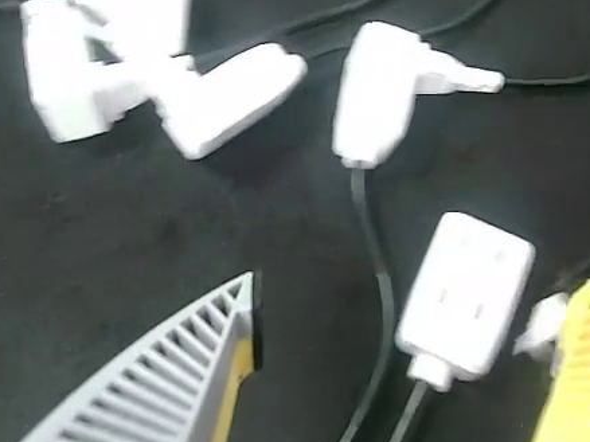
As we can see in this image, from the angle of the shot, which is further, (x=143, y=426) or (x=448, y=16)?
(x=448, y=16)

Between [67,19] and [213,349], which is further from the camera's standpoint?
[67,19]

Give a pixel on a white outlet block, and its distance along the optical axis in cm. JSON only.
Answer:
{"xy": [471, 292], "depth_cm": 20.0}

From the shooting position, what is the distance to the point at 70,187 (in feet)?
0.781

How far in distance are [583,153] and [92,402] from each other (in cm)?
21.6

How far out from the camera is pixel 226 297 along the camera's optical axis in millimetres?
115

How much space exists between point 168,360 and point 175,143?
15.8 centimetres

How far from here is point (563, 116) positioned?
251 mm

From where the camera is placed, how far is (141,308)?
218 millimetres

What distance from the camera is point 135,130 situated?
0.816 ft

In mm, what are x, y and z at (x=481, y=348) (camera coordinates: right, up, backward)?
(58, -39, -193)

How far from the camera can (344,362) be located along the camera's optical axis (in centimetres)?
21.0

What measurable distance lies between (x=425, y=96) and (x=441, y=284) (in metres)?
0.091

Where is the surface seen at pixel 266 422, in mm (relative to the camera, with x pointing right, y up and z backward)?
(-9, -65, -202)

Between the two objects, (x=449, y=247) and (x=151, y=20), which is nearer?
(x=449, y=247)

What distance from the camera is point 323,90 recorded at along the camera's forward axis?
25.7cm

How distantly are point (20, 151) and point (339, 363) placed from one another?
5.93 inches

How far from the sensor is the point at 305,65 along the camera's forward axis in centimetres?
26.2
